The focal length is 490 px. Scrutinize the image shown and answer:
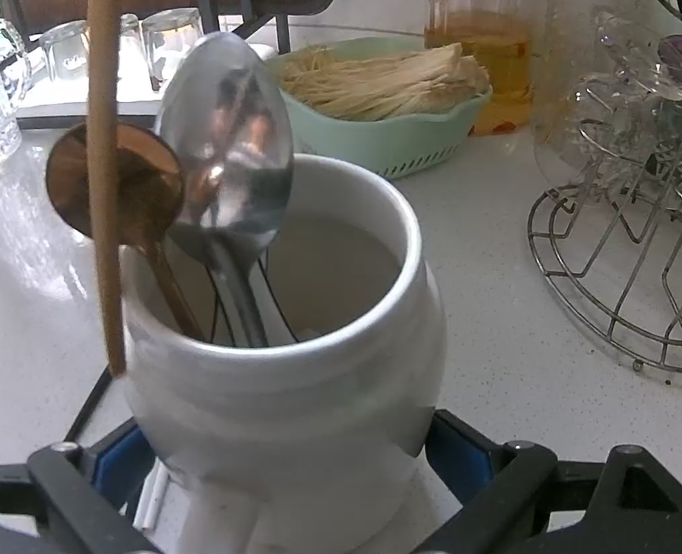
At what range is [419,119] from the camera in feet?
0.914

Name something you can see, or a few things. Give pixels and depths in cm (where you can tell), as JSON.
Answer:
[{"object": "metal spoon", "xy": [227, 156], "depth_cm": 9.1}, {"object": "brown wooden spoon", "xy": [108, 182]}, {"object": "red-lidded jar", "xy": [482, 22], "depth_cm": 34.3}, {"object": "white ceramic jar", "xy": [294, 371], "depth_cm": 8.1}]

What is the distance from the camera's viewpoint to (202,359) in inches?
3.12

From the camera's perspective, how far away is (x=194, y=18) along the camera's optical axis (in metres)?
0.387

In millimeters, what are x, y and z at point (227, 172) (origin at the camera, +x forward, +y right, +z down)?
(91, -21, -20)

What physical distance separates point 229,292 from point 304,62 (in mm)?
308

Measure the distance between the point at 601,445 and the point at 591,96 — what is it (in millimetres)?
192

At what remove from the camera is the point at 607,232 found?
0.296 meters

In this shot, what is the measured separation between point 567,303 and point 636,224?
0.364 feet

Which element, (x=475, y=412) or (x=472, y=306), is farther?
(x=472, y=306)

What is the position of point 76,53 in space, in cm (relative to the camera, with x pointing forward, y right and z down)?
(43.9, -27.5, -24.6)

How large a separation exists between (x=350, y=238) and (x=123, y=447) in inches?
2.96

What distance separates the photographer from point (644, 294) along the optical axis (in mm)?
264

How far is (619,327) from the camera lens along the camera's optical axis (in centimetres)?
24.8

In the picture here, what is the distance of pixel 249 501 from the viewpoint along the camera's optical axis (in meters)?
0.093

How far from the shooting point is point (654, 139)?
0.806 feet

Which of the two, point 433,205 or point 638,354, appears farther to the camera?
point 433,205

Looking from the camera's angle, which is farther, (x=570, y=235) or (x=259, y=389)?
(x=570, y=235)
